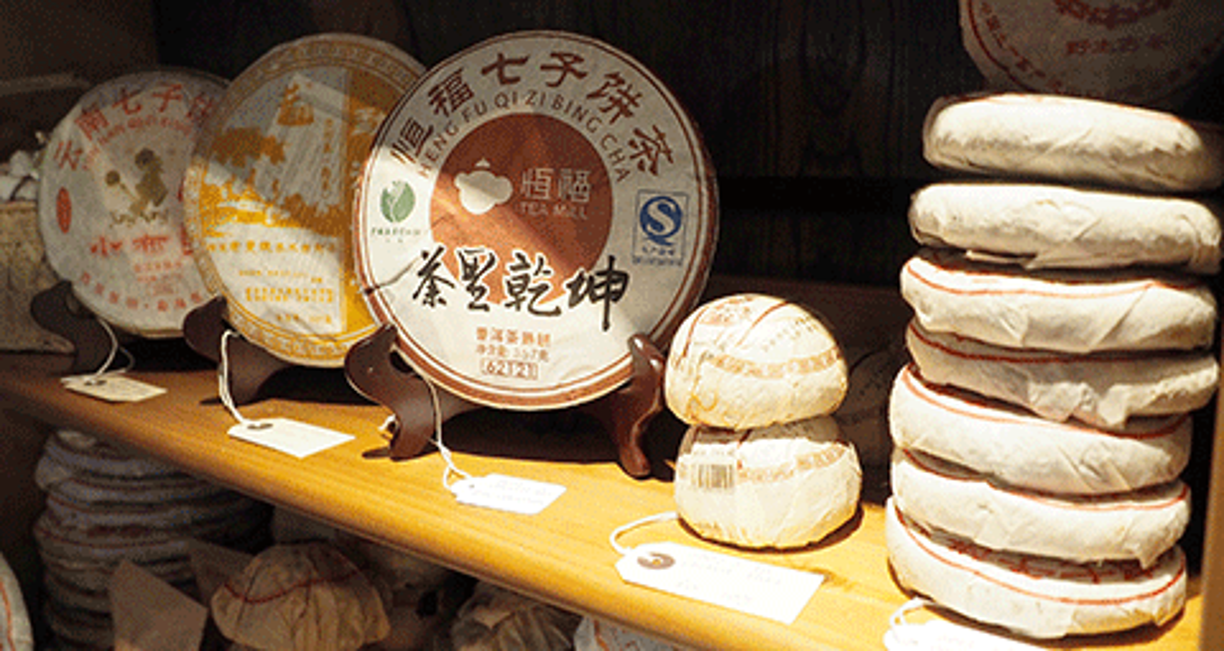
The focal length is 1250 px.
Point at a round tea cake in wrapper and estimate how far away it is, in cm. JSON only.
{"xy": [534, 220], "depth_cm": 77.8}
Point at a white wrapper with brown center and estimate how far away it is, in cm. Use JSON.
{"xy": [768, 483], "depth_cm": 64.5}
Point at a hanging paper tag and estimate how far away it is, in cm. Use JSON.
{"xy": [720, 580], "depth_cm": 62.9}
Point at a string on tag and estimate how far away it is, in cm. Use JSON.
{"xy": [439, 442], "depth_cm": 79.0}
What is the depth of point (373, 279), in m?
0.808
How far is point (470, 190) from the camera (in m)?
0.792
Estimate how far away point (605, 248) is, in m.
0.760
